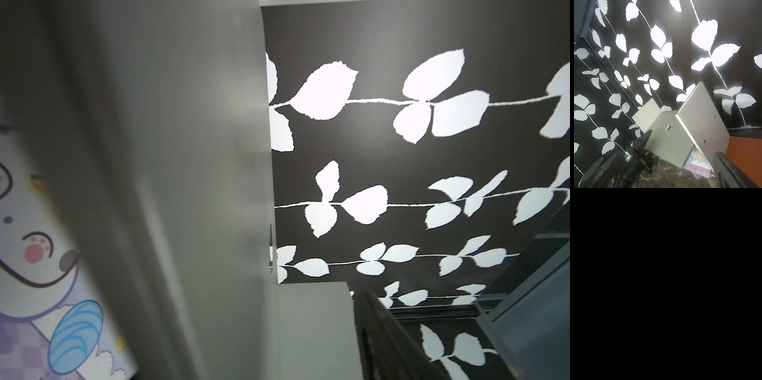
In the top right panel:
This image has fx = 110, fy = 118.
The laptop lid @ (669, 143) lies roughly 271 mm from the fingertips.
